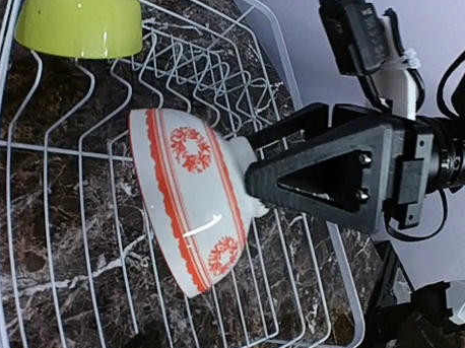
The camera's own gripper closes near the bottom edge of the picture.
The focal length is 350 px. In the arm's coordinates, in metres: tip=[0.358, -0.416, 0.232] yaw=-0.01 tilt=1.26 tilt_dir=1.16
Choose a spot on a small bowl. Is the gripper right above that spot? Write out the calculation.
Small bowl: at (190, 169)
Spot straight below the gripper: (67, 339)
Gap right in the picture: about -0.013 m (as if seen from straight overhead; perspective puts the point's pixel right of the landing spot)
Gap up in the picture: about 0.074 m
Picture right, in the arm's axes = (cos(yaw), sin(yaw)) = (cos(-0.01), sin(-0.01)) = (1.000, -0.010)
Picture up, in the arm's axes = (-sin(yaw), cos(yaw)) = (0.010, 1.000)
Move = gap right * picture right + gap up * picture up = -0.013 * (1.000, -0.010) + 0.074 * (0.010, 1.000) = (-0.012, 0.074) m
Target = tip + move = (0.358, -0.416) + (-0.012, 0.074) = (0.346, -0.342) m
Distance to move = sqrt((-0.012)^2 + 0.074^2) = 0.075 m
Lined up (within 0.02 m)? 0.075 >= 0.02, so no
